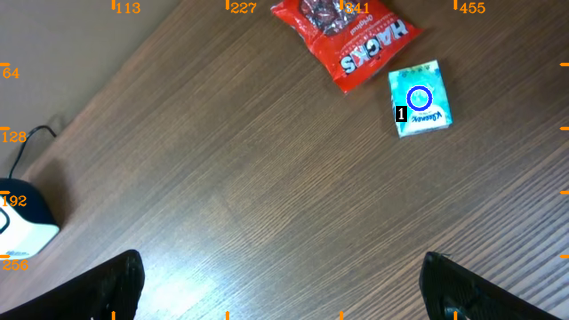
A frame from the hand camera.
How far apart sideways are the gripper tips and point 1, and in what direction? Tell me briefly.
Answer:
149 millimetres to the right to line up with point 1.
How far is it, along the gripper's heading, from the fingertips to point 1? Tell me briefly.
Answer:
Estimated 244 millimetres.
